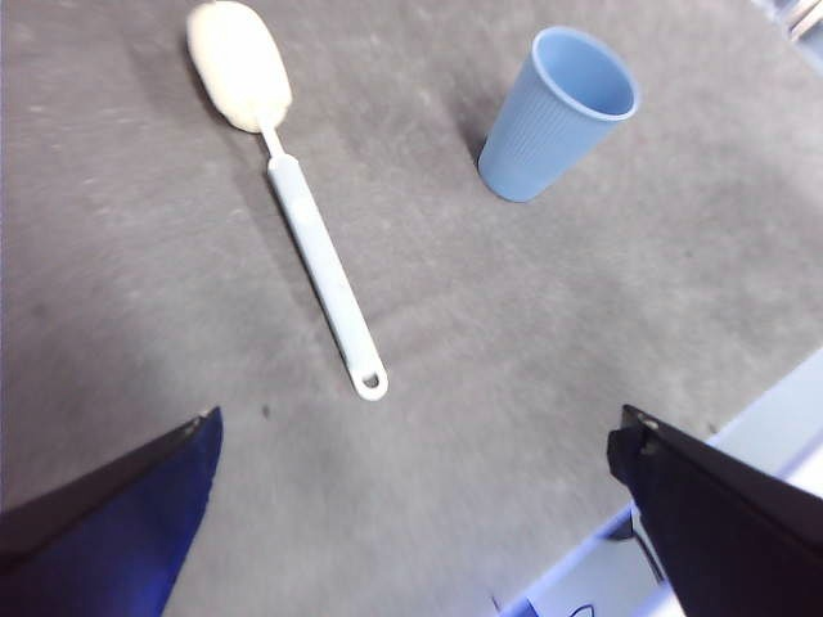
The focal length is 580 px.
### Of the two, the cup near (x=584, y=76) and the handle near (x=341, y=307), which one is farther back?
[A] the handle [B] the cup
B

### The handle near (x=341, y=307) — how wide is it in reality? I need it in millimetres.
20 mm.

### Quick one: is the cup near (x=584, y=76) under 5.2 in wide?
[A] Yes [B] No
A

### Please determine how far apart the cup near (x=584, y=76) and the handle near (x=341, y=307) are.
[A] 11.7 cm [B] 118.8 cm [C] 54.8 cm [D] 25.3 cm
D

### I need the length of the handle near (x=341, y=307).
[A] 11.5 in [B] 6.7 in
B

